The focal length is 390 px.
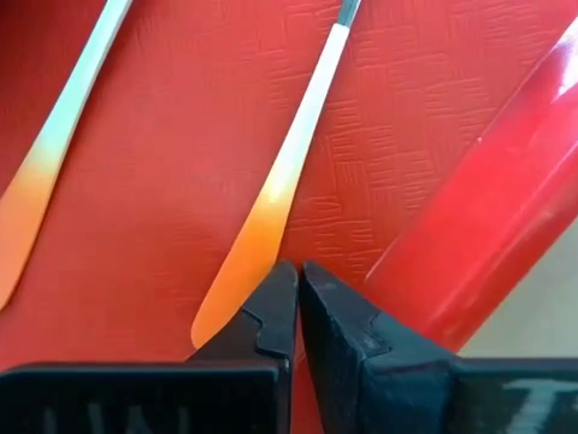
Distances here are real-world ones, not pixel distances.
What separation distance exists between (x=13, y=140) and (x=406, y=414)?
0.436 feet

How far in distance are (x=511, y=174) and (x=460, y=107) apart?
0.02 metres

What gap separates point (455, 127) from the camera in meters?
0.11

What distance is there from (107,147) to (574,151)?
0.418ft

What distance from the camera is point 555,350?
0.330 ft

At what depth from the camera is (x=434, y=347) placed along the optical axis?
0.06 meters

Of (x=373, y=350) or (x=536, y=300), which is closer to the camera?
(x=373, y=350)

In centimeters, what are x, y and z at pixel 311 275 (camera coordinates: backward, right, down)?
(-9.4, 0.5, 1.4)

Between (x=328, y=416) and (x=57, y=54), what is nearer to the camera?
(x=328, y=416)

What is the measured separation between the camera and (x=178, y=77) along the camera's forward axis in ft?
0.37

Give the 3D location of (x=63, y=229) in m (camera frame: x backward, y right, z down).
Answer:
(-0.121, -0.071, 0.004)

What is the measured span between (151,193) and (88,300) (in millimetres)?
40

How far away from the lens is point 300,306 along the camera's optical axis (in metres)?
0.10

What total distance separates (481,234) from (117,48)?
11.6 centimetres

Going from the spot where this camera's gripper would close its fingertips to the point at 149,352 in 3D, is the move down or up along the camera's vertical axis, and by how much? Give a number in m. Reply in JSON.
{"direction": "down", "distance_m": 0.023}

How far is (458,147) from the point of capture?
107 mm

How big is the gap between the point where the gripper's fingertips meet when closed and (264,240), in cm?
1.8

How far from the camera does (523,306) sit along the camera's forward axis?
0.10 m

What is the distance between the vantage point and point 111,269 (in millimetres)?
120

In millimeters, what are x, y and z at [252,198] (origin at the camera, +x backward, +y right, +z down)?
(-114, -11, -5)

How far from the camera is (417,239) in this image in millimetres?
109

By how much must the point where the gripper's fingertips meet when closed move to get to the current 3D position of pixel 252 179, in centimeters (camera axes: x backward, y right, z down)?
(-0.4, -1.6, -3.0)

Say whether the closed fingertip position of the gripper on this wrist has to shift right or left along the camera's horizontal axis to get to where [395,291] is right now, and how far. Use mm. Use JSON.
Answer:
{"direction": "right", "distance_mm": 23}

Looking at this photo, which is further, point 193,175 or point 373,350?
point 193,175
